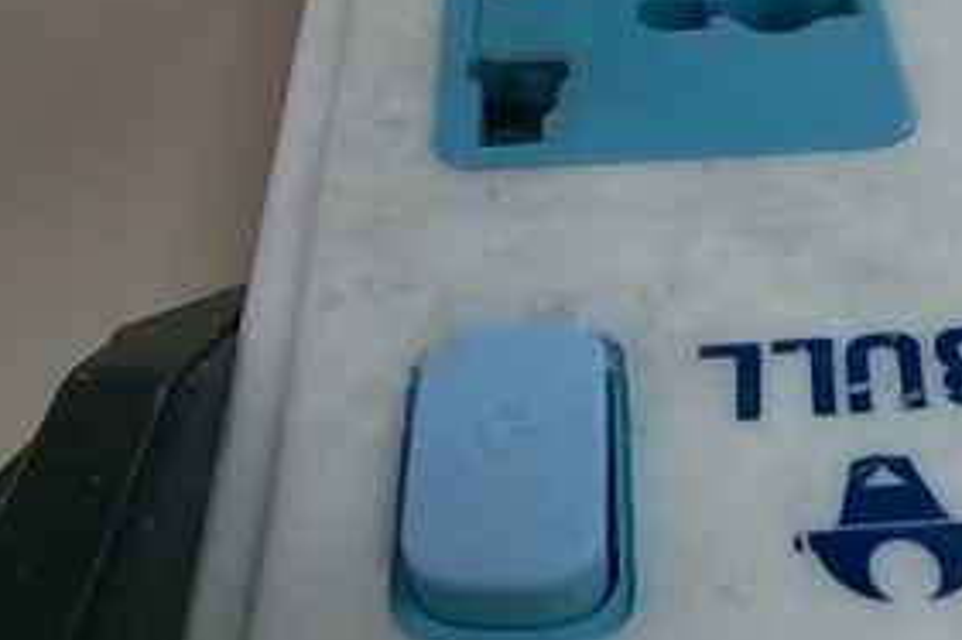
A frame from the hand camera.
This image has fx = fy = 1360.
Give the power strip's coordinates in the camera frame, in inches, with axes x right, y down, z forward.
[0.4, 0.7, 2.6]
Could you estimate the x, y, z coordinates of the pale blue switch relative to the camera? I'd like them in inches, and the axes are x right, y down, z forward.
[-0.1, 0.4, 2.8]
